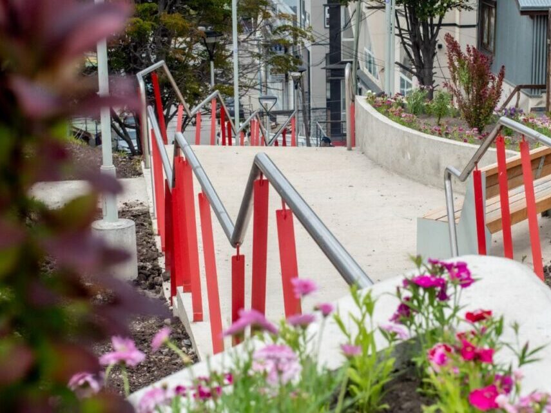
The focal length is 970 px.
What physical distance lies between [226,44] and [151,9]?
2.34m

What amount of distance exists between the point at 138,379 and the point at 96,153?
2956 millimetres

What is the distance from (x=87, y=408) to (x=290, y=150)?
28.7 feet

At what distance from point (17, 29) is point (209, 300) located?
123 inches

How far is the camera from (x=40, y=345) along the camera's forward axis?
123cm

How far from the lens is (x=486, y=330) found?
189 centimetres

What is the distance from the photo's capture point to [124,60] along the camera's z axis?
20.6 meters

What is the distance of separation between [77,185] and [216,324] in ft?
9.56

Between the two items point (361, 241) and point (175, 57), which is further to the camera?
point (175, 57)

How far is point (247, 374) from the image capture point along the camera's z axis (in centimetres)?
165

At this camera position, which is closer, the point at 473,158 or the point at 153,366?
the point at 153,366

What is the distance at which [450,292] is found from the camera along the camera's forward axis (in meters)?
2.34

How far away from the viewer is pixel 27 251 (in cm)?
121

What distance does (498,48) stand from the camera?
23.6 meters

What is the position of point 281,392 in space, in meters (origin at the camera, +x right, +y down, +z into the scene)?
(0.01, 0.30, 1.56)

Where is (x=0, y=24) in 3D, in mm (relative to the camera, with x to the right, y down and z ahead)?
(-323, -214, 1146)

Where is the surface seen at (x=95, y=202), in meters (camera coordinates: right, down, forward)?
(-0.23, 0.00, 1.24)

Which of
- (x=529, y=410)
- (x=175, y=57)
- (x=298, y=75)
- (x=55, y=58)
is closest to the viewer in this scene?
(x=55, y=58)

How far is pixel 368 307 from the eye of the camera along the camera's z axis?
5.89 ft

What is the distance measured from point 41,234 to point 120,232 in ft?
15.8

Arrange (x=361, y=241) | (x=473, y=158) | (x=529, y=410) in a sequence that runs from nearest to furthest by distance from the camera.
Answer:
(x=529, y=410) → (x=473, y=158) → (x=361, y=241)

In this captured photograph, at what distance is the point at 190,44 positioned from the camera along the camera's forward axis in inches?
817

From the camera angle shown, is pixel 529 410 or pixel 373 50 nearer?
pixel 529 410
